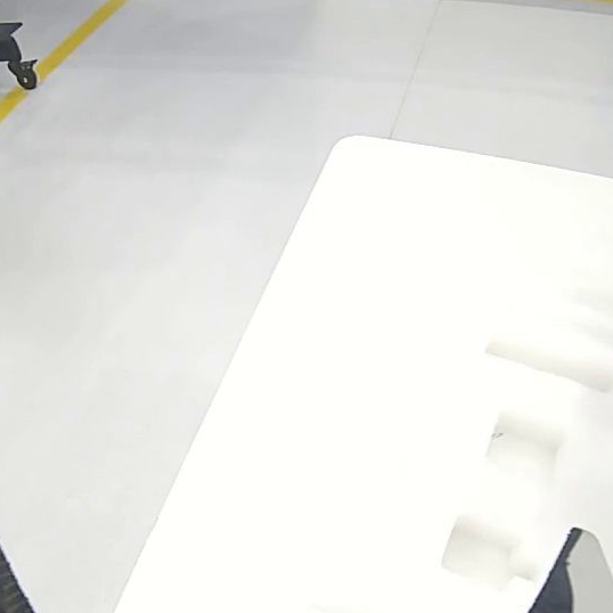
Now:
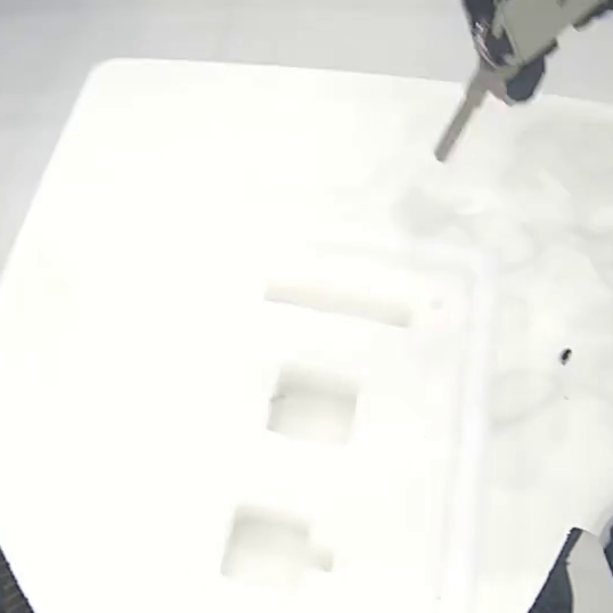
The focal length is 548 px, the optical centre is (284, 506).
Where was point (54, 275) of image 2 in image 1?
[301, 308]
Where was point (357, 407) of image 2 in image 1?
[559, 454]
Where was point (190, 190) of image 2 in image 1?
[417, 253]
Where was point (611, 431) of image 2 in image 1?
out of view
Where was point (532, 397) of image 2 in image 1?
out of view
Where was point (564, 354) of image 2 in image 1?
out of view
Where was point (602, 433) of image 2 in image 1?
out of view
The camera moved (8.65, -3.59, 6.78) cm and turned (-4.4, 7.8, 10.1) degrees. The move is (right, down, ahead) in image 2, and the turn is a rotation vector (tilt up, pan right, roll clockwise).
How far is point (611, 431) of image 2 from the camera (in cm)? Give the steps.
In image 1: out of view, so can't triangulate
Depth by eye: about 35.8 cm
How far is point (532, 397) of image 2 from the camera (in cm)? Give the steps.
In image 1: out of view, so can't triangulate
Depth by eye: about 36.9 cm
